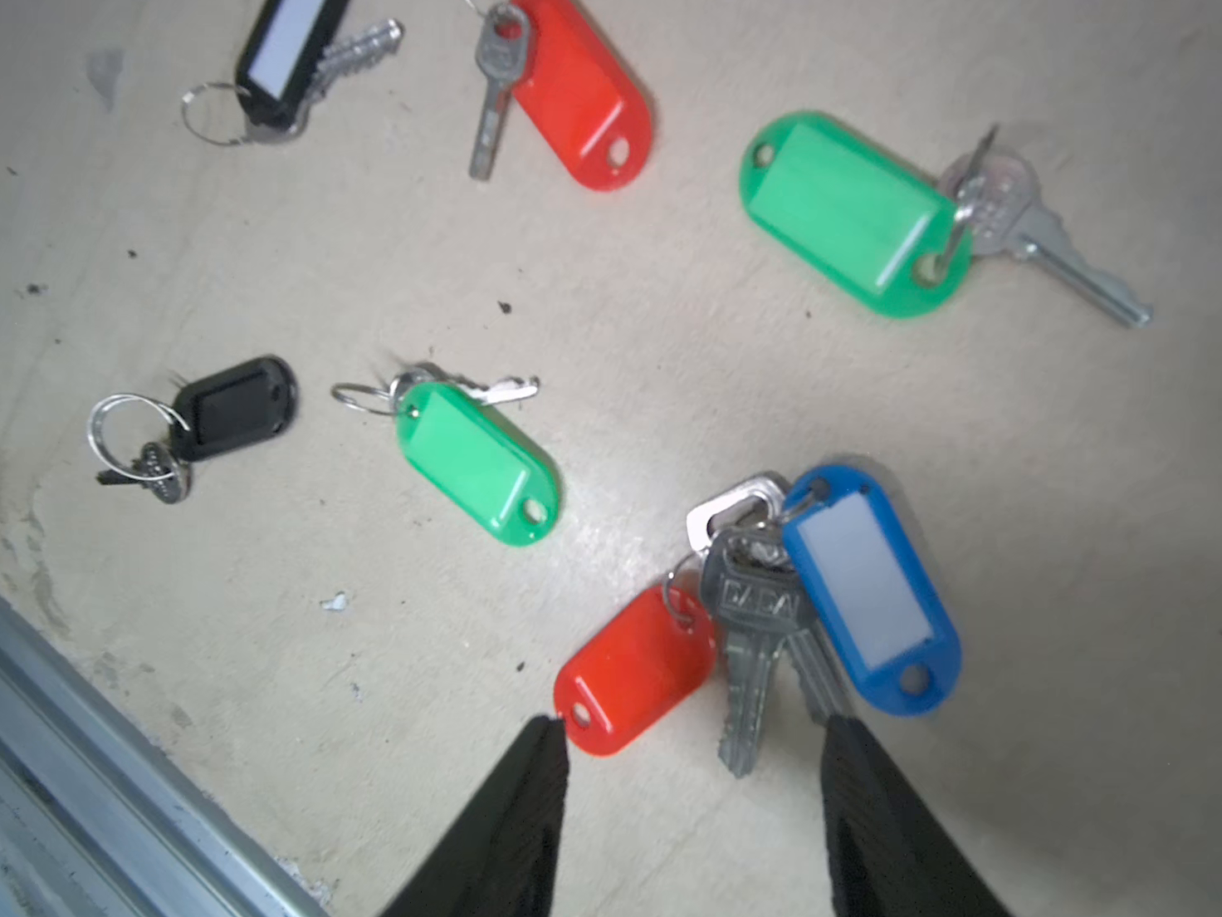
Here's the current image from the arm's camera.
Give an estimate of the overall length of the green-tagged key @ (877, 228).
Approximately 4.8 centimeters
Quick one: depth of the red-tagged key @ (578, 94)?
Approximately 12.4 centimeters
